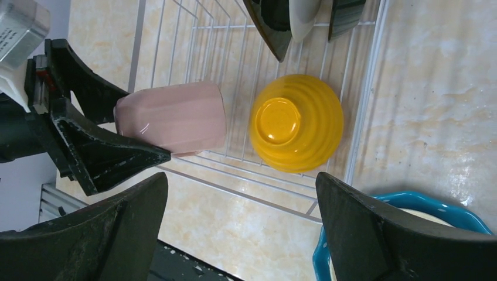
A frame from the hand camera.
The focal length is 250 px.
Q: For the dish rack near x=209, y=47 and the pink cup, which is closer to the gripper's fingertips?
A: the pink cup
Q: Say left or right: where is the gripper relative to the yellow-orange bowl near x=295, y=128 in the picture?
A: left
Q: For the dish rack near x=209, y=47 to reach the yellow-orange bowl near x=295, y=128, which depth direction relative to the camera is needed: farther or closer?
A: closer
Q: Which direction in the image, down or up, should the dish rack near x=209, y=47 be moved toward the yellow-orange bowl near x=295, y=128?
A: down
